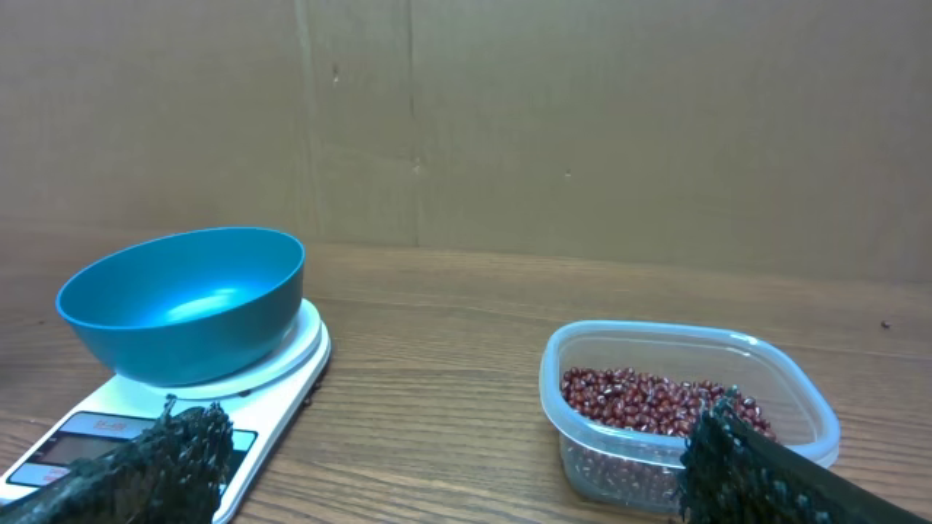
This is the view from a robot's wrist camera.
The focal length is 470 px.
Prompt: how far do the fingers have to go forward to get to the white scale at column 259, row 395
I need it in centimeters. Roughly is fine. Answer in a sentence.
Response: Projected onto the approach axis, the distance from the fingertips to the white scale comes to 20 cm.

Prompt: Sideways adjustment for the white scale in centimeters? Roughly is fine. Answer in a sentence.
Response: The lateral offset of the white scale from the gripper fingertips is 15 cm to the left.

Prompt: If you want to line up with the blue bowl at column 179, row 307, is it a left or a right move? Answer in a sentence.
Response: From the hand's current position, the blue bowl is to the left.

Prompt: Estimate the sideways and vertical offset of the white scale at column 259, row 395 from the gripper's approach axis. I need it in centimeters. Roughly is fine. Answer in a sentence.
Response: In gripper coordinates, pointing the fingers straight at the white scale at column 259, row 395 calls for a shift of 15 cm to the left and 16 cm down.

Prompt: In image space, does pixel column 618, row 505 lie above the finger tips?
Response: No.

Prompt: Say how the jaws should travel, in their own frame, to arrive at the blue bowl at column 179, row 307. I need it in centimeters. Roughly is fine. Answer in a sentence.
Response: The hand-frame displacement from the fingertips to the blue bowl at column 179, row 307 is 25 cm to the left, 14 cm down and 29 cm forward.

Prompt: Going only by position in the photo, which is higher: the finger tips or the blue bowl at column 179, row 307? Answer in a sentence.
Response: In the photo, the blue bowl at column 179, row 307 appears higher than the finger tips.

